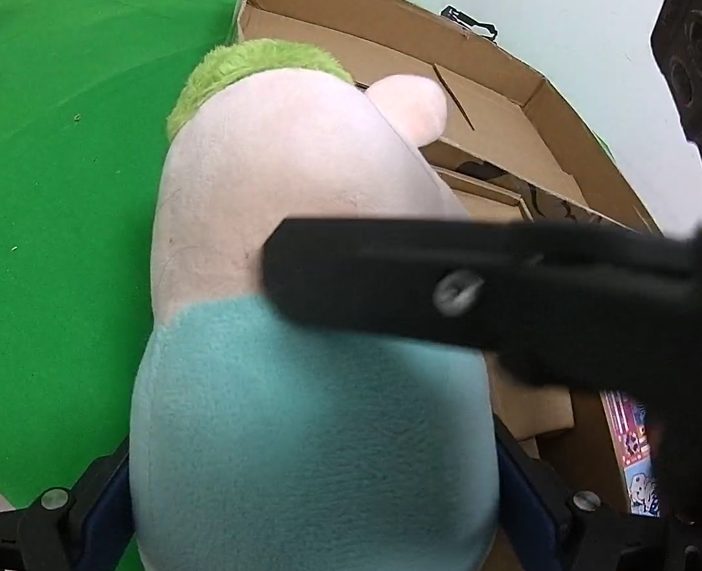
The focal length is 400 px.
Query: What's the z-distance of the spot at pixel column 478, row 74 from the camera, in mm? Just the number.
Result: 519
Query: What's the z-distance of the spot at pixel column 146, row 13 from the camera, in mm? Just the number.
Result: 412
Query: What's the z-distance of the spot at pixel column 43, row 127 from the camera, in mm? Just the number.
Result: 255
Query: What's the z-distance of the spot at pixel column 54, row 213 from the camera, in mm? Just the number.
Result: 222
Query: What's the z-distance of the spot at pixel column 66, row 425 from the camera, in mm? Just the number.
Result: 163
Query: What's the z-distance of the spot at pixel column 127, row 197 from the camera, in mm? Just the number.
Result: 254
